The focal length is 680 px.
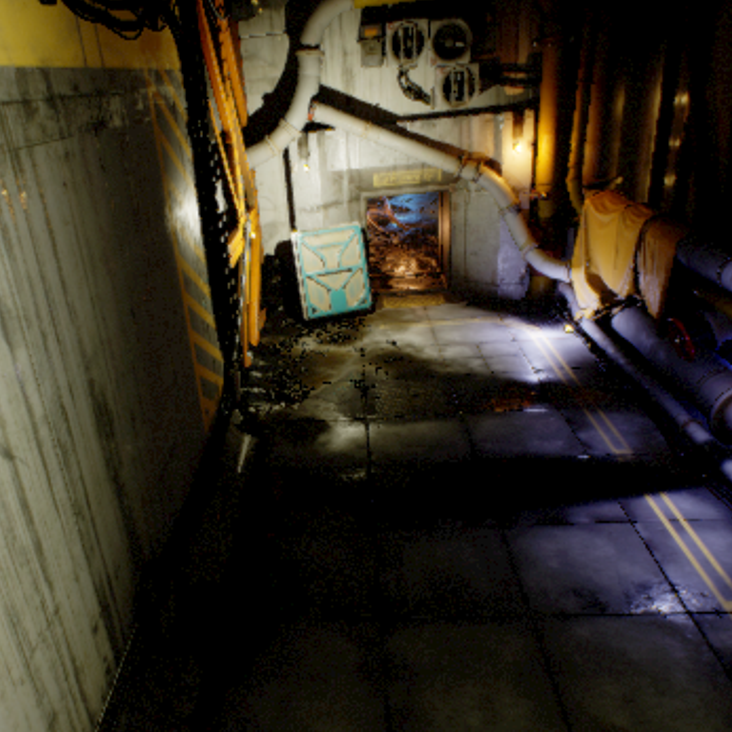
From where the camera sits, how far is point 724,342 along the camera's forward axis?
38.1 feet

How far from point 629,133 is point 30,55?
45.0ft

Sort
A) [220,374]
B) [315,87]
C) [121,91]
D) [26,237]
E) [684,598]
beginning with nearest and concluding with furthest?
1. [26,237]
2. [121,91]
3. [684,598]
4. [220,374]
5. [315,87]

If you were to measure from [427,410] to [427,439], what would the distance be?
991mm

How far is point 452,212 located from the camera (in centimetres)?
1608

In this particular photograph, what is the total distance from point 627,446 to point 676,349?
2006 mm

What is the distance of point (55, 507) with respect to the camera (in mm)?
4289

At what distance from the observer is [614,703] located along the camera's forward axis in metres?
6.00

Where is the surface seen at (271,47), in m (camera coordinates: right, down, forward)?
(-2.07, -6.67, 14.33)

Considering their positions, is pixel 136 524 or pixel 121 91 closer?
pixel 136 524

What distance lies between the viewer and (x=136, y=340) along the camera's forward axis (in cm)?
618

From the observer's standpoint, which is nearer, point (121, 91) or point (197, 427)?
point (121, 91)

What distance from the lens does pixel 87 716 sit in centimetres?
454

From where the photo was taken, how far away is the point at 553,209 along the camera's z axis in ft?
50.1

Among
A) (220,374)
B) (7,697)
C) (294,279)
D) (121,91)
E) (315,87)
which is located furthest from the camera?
(294,279)

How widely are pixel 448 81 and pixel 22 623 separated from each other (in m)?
13.4

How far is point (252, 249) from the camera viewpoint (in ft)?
49.4

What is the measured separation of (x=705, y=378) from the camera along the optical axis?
1032 centimetres

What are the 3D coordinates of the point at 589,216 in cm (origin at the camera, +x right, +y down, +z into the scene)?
(429, -291, 1408)

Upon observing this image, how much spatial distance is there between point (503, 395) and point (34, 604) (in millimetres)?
8885

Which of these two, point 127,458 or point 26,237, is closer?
point 26,237

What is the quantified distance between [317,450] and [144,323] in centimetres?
433

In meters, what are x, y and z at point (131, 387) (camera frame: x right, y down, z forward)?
(-2.17, 0.20, 5.98)
